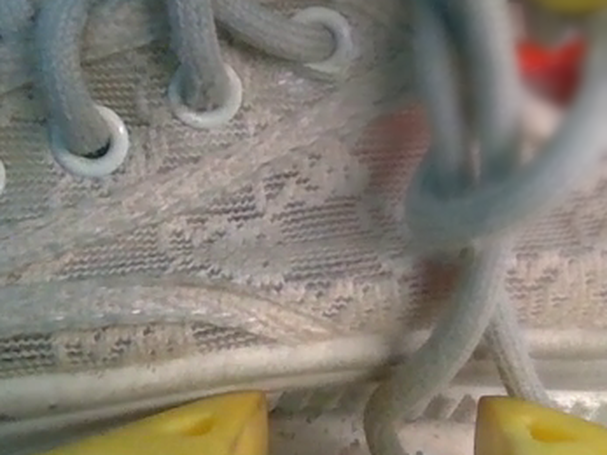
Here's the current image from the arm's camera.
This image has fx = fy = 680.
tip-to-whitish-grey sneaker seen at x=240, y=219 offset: Left by 1.6 cm; up by 3.1 cm; forward by 0.5 cm.
